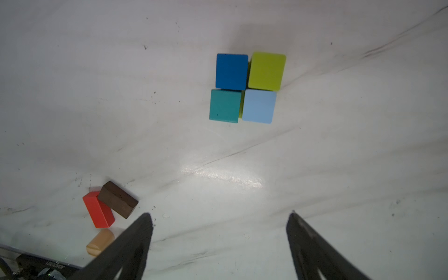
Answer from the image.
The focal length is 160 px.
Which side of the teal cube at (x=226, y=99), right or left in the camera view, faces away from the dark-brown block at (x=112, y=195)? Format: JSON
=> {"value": "right"}
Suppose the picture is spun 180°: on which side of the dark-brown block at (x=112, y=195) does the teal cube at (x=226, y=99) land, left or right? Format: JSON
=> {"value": "left"}
